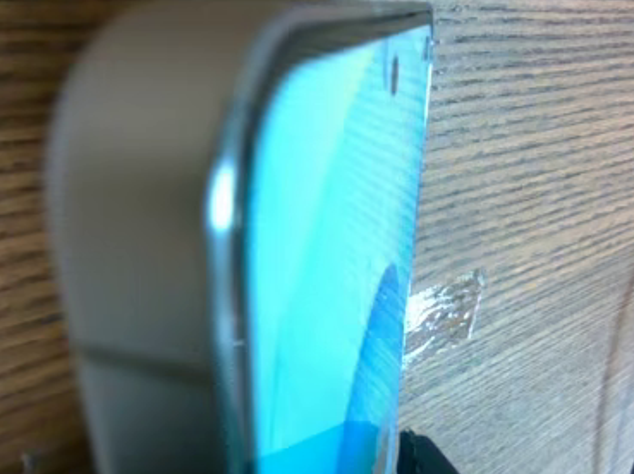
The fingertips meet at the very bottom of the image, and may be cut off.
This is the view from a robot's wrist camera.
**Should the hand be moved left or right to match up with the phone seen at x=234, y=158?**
Left

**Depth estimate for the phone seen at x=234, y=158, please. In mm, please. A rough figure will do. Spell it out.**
Fifty-nine millimetres

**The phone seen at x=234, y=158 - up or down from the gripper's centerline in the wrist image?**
Up

